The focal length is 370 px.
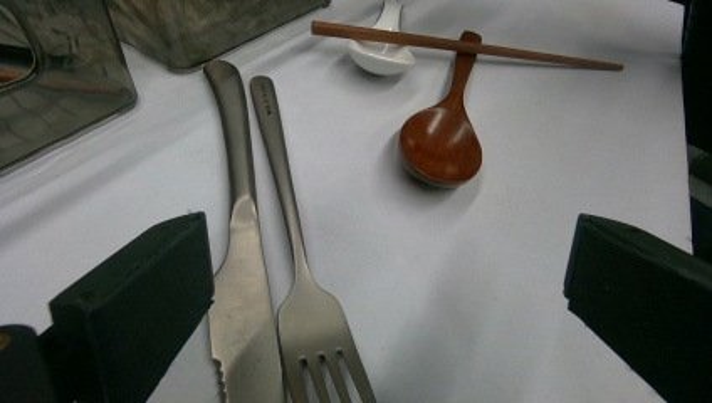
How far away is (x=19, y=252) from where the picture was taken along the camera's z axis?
0.12 meters

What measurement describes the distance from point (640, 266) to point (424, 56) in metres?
0.22

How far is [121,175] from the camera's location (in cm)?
15.2

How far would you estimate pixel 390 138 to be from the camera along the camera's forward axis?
19.4 centimetres

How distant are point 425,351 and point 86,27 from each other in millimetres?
180

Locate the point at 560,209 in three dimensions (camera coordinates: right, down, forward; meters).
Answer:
(0.101, 0.004, 0.180)

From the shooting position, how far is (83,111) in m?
0.16

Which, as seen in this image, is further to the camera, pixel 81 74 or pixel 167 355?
pixel 81 74

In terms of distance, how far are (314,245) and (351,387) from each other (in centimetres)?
5.3

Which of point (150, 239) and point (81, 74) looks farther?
point (81, 74)

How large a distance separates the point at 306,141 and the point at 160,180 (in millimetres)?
68

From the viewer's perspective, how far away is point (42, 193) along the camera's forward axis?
0.14 metres

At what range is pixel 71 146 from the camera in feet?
0.52

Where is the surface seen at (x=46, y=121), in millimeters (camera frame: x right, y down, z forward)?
(-126, -33, 147)

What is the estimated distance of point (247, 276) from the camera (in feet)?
0.43

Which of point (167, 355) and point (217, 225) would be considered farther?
point (217, 225)

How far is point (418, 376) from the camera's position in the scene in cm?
11.9
